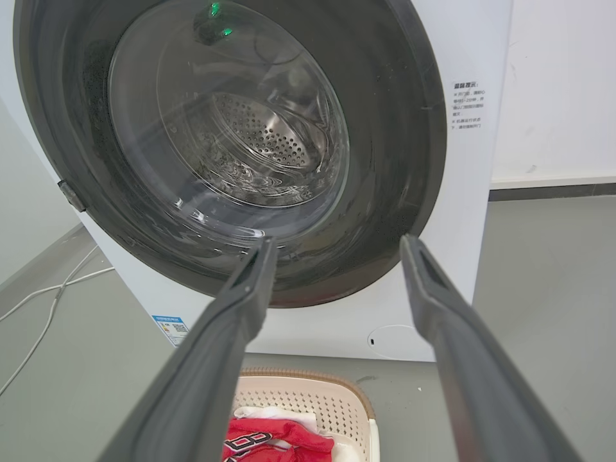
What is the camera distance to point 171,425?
6.4 cm

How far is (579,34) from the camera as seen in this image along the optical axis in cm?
67.8

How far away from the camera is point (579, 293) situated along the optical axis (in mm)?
645

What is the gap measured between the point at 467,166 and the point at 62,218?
146.8 cm

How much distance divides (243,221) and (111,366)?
583 mm

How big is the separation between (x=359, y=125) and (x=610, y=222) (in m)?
0.908

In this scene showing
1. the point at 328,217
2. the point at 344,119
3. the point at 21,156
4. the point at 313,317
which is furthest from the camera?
the point at 21,156

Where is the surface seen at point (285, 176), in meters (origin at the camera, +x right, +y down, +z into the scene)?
(-0.032, -0.078, 0.461)

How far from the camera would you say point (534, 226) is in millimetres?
847

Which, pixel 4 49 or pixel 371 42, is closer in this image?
pixel 371 42

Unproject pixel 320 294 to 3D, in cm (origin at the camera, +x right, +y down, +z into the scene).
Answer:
(1.8, 9.1, 46.2)

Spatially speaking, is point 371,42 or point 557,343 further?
point 557,343

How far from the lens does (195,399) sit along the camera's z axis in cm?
7.0

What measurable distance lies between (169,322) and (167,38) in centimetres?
53.2

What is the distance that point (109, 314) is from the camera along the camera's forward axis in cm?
95.1

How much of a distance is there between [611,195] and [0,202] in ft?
6.455

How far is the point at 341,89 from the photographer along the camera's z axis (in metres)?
0.306

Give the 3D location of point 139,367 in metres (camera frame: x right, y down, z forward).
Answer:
(-0.390, 0.317, 0.765)

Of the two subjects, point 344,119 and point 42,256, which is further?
point 42,256

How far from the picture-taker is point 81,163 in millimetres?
434

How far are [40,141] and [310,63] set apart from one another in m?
0.366

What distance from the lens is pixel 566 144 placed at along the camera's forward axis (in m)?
0.832

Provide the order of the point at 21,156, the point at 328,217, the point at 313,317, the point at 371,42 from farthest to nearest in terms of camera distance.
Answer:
1. the point at 21,156
2. the point at 313,317
3. the point at 328,217
4. the point at 371,42
